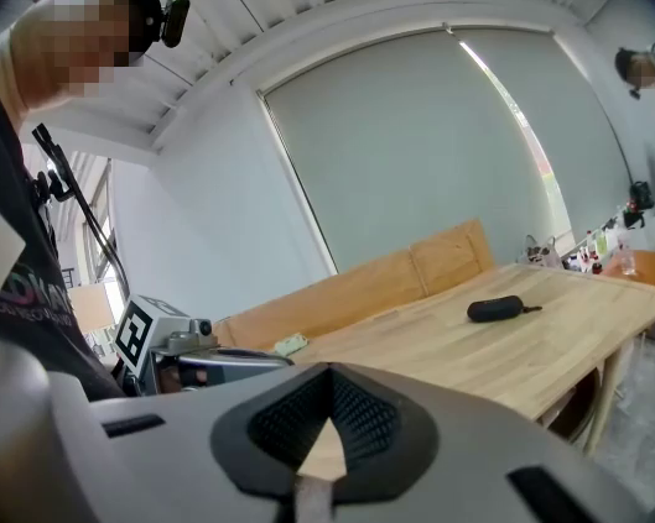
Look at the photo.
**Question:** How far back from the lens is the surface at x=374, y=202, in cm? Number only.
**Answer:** 102.8

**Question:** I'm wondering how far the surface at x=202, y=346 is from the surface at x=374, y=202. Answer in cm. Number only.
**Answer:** 104.0

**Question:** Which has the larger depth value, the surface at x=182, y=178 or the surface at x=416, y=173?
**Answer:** surface at x=182, y=178

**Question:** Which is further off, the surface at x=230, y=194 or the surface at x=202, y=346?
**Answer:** surface at x=230, y=194

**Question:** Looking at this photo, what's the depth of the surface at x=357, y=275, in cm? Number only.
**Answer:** 89.2

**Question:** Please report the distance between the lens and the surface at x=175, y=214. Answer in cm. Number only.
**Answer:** 115.5

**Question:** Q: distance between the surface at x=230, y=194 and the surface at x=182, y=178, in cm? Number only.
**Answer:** 51.7

